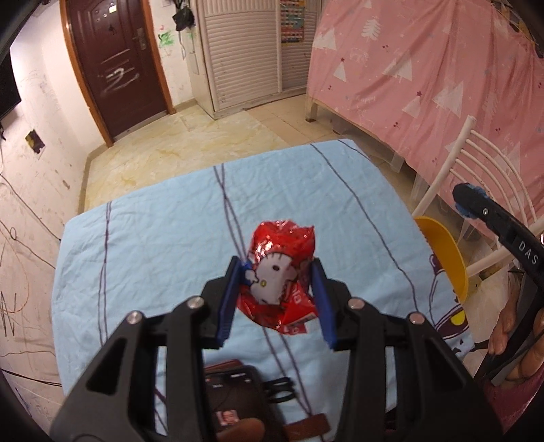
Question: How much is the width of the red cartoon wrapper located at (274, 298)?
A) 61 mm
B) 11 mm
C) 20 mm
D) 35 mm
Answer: D

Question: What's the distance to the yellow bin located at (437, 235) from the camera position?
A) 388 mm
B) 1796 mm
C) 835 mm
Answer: A

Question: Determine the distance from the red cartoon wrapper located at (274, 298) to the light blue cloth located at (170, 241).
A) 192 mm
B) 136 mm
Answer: A

